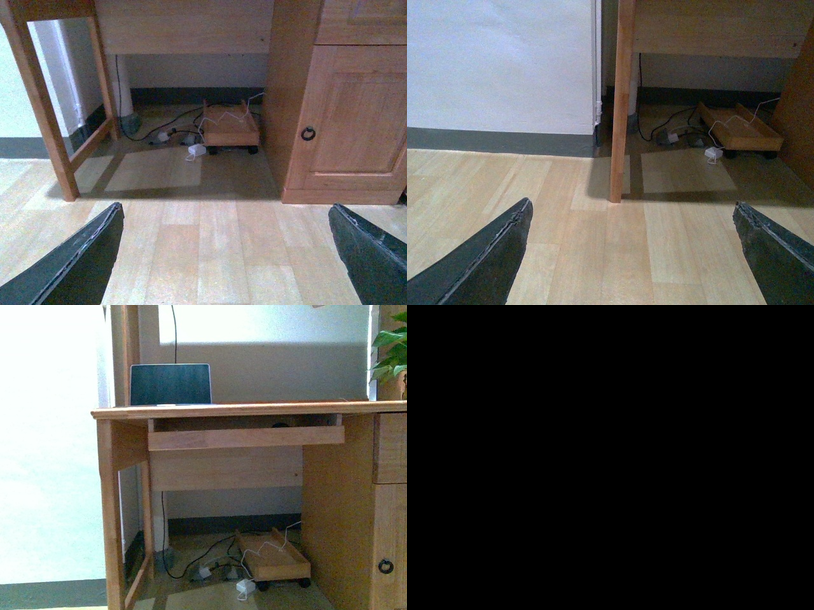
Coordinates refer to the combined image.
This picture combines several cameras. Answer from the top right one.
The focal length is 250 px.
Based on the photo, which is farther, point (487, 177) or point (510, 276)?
point (487, 177)

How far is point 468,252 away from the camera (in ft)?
0.23

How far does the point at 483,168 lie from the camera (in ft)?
3.30

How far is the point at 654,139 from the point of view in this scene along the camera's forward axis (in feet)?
4.12

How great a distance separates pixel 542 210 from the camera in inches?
32.41

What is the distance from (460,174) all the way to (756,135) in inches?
50.00

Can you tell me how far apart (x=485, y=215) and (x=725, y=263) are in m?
0.72

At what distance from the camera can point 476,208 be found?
821 millimetres

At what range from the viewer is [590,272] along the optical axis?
0.64 metres

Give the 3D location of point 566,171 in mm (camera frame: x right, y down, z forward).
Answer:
(-174, 60, 1006)

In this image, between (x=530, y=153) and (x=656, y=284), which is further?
(x=530, y=153)

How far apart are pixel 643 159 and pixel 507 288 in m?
1.03

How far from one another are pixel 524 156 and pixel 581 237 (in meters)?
0.50

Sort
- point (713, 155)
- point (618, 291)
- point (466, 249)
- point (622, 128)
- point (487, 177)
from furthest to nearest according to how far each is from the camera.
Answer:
point (713, 155)
point (487, 177)
point (622, 128)
point (618, 291)
point (466, 249)

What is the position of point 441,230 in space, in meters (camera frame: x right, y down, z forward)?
(-0.497, 0.218, 0.739)

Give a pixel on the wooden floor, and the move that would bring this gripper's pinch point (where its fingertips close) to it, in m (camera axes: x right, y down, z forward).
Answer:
(674, 241), offset (0.175, 0.225, 0.625)

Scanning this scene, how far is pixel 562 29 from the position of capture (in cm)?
83.0

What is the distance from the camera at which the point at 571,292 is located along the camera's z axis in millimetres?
595
